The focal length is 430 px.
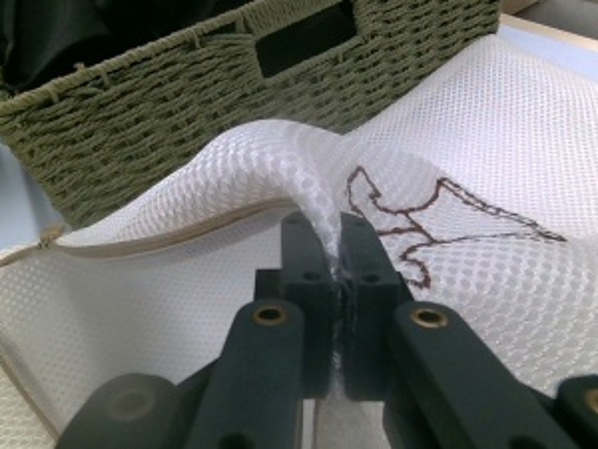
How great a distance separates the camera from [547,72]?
12.89 inches

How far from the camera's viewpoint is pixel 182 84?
0.832 feet

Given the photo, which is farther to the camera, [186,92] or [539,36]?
[539,36]

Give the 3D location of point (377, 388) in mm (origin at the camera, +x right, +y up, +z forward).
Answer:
(15, -31, 84)

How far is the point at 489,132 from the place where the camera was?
0.311 m

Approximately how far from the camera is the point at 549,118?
0.303 meters

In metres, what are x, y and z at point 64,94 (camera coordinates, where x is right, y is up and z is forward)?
(-0.123, 0.068, 0.221)

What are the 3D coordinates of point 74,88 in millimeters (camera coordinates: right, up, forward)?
(-118, 71, 222)

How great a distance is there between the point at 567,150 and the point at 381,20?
0.496 ft

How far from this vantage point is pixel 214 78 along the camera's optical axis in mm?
263

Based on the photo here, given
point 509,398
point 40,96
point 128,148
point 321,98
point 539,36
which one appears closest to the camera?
point 509,398

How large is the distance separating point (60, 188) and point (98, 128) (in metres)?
0.042

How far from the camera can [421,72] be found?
347 millimetres

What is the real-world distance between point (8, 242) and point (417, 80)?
34.2cm

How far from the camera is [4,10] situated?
0.911 ft

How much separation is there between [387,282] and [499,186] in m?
0.224

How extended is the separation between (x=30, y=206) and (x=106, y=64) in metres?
0.182

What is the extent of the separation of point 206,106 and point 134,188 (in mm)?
69

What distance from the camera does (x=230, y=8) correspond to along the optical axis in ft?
0.893

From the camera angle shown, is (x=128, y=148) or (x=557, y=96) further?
(x=557, y=96)

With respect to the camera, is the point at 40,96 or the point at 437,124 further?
the point at 437,124

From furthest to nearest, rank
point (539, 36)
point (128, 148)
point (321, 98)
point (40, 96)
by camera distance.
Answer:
point (539, 36)
point (321, 98)
point (128, 148)
point (40, 96)

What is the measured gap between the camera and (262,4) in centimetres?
25.5
